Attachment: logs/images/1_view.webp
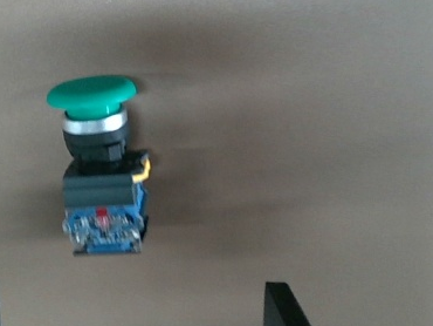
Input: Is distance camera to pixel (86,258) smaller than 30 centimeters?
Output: Yes.
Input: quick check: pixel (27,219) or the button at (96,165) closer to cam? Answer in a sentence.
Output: The button at (96,165) is the nearer one.
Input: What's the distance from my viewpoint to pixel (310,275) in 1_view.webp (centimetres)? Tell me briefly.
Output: Looks like 25 centimeters.
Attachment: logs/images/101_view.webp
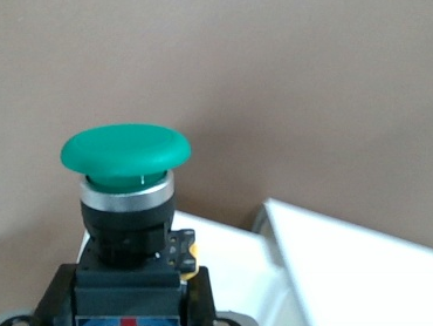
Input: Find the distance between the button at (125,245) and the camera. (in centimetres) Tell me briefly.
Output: Close to 14 centimeters.
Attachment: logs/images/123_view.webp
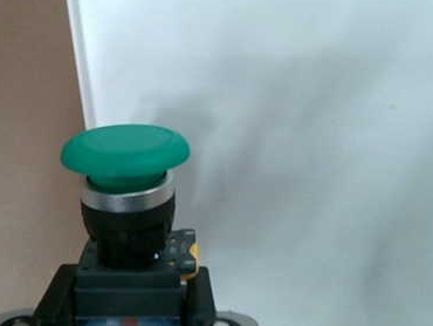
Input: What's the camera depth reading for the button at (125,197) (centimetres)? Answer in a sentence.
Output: That's 13 centimeters.
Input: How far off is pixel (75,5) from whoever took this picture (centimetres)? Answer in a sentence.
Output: Pixel (75,5) sits about 20 centimeters away.
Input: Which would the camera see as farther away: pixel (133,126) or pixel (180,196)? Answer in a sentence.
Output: Pixel (180,196) is more distant.
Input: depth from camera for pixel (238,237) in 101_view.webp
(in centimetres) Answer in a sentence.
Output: The camera is 46 centimeters from pixel (238,237) in 101_view.webp.
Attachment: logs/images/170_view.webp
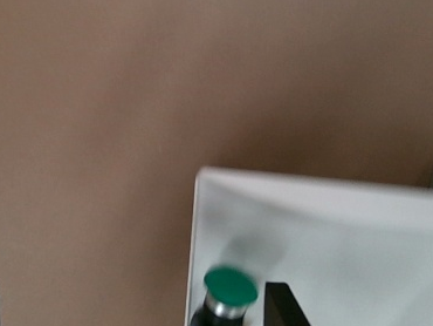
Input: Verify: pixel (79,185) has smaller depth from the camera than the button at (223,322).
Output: No.
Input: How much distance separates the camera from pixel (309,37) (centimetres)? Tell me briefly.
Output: Approximately 35 centimeters.
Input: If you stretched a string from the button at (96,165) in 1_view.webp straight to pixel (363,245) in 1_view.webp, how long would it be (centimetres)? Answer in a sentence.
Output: My estimate is 14 centimeters.
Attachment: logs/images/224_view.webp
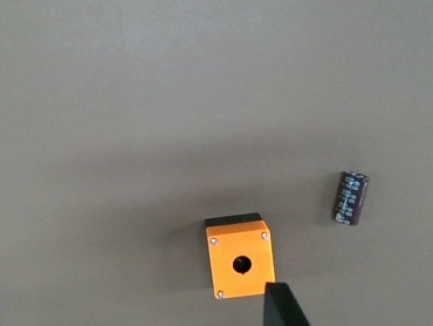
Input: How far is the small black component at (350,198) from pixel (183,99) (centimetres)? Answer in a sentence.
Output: I'd say 24 centimeters.
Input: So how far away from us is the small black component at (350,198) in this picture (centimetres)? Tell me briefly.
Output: Looks like 57 centimeters.
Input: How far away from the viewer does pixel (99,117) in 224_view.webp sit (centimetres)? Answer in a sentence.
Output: I'd estimate 55 centimeters.
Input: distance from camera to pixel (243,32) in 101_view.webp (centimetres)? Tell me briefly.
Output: Maybe 46 centimeters.
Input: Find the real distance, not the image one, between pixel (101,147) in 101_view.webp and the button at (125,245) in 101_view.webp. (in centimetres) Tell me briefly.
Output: Approximately 3 centimeters.
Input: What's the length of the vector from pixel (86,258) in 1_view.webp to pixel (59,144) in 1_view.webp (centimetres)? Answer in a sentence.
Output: My estimate is 6 centimeters.
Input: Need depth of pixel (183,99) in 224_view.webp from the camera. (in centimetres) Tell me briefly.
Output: Depth: 56 centimeters.
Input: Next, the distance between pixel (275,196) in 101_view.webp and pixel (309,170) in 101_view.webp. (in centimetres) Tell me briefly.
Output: Roughly 5 centimeters in a straight line.
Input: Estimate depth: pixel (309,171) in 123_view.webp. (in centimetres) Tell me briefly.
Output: 23 centimeters, roughly.
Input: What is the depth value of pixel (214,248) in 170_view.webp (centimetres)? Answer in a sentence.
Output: I'd estimate 34 centimeters.
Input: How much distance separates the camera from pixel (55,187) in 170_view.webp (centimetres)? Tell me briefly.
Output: Somewhere near 41 centimeters.
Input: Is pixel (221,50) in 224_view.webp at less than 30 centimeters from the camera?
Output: No.
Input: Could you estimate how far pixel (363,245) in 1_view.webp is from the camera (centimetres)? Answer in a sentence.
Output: It's 24 centimeters away.
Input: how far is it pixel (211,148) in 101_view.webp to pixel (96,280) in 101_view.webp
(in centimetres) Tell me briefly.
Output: ~37 centimeters
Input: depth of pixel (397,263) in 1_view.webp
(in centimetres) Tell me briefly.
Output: Looks like 25 centimeters.
